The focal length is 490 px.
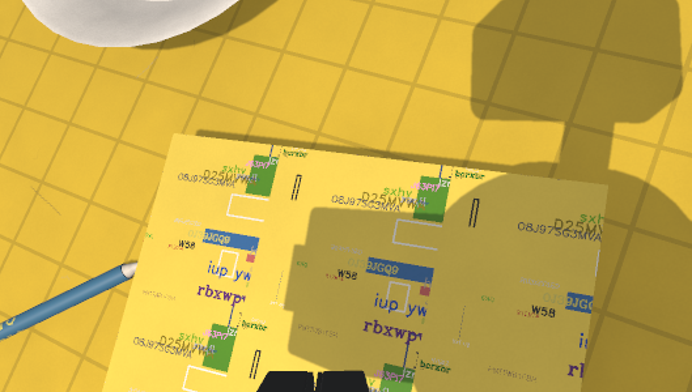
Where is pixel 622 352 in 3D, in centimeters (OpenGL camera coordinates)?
(8.8, -5.0, -14.8)

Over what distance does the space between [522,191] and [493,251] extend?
0.071 ft

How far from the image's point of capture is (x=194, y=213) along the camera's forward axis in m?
0.19

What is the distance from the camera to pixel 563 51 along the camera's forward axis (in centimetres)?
18.1

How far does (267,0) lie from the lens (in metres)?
0.22

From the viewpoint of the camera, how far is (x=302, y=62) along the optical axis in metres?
0.21

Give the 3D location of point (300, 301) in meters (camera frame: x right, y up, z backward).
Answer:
(-0.016, -0.036, -0.166)

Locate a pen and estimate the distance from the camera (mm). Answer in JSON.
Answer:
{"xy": [38, 314], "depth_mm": 204}

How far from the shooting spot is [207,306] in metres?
0.17

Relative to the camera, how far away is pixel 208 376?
6.58 inches

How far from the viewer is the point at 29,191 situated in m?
0.23

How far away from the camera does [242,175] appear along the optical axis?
186 millimetres

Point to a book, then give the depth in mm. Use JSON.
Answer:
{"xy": [365, 293], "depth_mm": 160}
